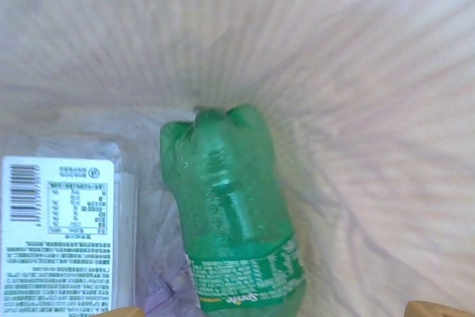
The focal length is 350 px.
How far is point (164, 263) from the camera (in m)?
0.221
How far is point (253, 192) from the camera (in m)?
0.177
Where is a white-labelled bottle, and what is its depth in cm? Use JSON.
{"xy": [64, 239], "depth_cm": 17.3}
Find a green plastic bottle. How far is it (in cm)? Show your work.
Pixel: (237, 248)
Edges: (189, 264), (295, 238)
Size in pixels = sqrt((295 - 189)**2 + (264 - 238)**2) = 109 px
Physical size ~ 5.6 cm
Depth = focal length * physical size / size in pixels = 350 * 5.6 / 109 = 18.0 cm
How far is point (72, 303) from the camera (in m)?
0.173
